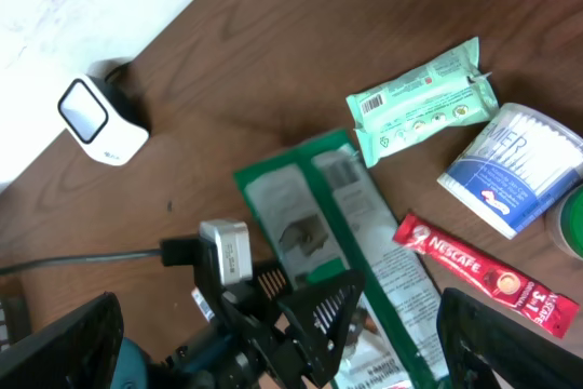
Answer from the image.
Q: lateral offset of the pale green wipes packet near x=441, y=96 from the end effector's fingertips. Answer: 16 centimetres right.
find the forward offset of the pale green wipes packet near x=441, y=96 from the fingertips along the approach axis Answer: 26 centimetres.
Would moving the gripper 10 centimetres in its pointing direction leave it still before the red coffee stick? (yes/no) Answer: Yes.
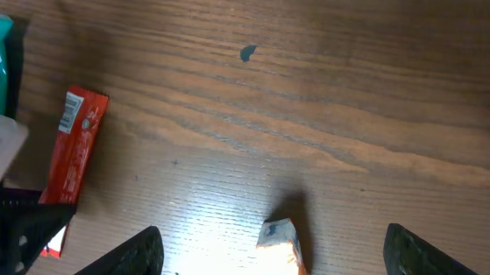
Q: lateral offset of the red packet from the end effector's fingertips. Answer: 16 centimetres left.
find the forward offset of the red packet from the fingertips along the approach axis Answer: 17 centimetres.
